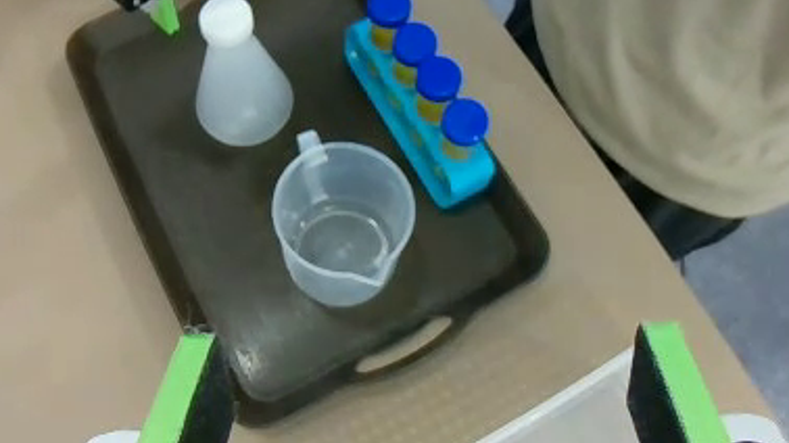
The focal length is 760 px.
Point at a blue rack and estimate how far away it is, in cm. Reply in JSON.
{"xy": [451, 180], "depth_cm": 58.3}
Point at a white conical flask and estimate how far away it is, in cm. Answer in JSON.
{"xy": [243, 97], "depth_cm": 58.4}
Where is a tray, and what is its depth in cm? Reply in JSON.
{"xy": [197, 191], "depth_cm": 61.3}
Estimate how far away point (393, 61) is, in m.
0.611
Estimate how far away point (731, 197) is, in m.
0.680
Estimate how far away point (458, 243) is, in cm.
61.7
